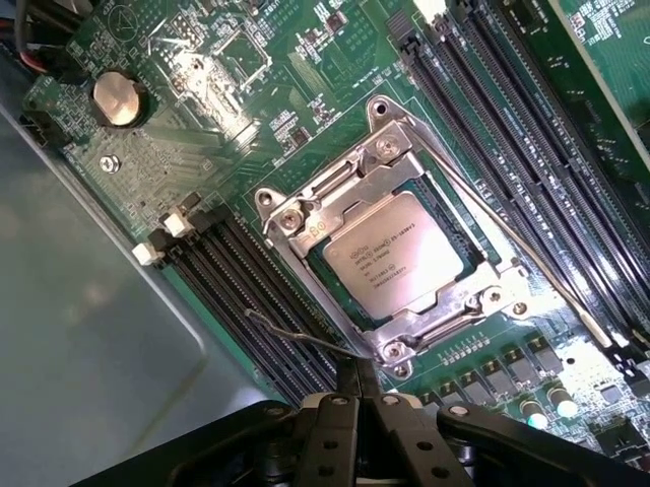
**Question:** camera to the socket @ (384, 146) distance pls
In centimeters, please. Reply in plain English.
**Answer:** From the lens, the socket @ (384, 146) is about 14.2 cm away.

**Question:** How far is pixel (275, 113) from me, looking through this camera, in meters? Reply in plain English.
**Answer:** Pixel (275, 113) lies at roughly 0.151 m from the camera.

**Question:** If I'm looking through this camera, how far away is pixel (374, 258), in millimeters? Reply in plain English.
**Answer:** Pixel (374, 258) sits 154 mm from the camera.

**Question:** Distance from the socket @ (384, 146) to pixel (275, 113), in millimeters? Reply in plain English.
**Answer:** The estimated distance from the socket @ (384, 146) to pixel (275, 113) is 43 mm.

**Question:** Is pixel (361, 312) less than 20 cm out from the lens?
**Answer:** yes

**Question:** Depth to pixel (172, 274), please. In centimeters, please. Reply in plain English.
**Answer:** The range from the camera to pixel (172, 274) is 17.8 cm.

